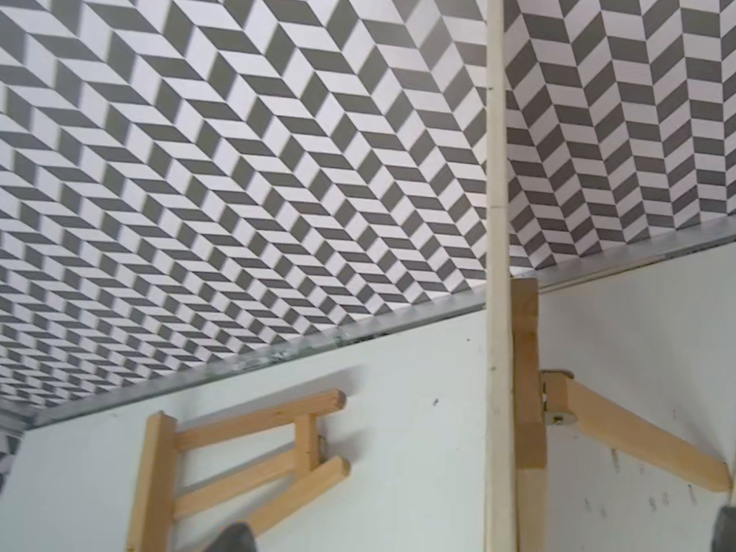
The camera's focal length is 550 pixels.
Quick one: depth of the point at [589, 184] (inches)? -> 18.0 in
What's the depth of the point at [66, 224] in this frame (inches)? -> 20.6 in
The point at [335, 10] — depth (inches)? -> 13.2 in
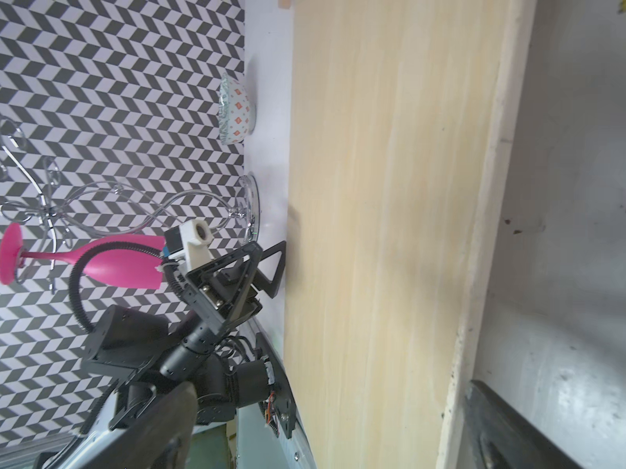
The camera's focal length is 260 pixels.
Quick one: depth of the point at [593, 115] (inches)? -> 3.8 in
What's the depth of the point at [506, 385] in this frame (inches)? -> 4.9 in
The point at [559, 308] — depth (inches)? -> 4.2 in
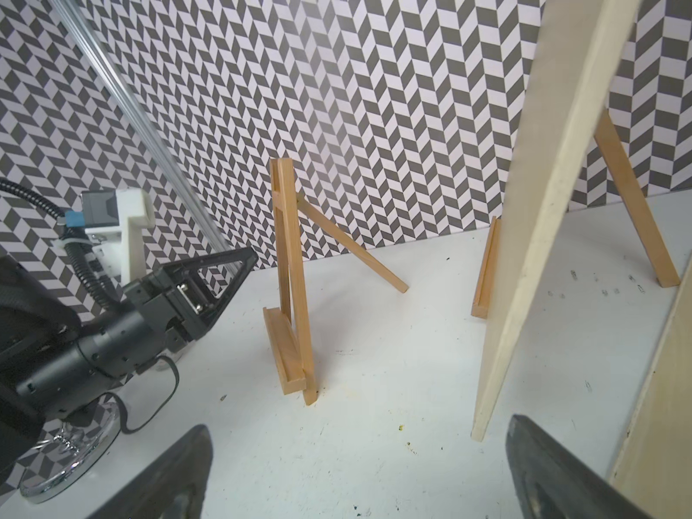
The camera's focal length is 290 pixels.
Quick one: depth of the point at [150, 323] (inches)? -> 9.6 in
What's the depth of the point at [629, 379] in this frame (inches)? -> 10.3 in
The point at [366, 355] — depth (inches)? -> 15.3 in
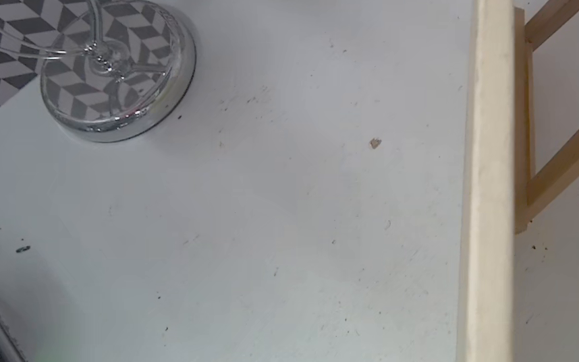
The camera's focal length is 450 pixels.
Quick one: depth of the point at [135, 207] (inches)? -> 18.7 in
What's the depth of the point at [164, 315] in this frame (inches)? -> 16.9 in
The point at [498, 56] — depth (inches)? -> 3.3 in
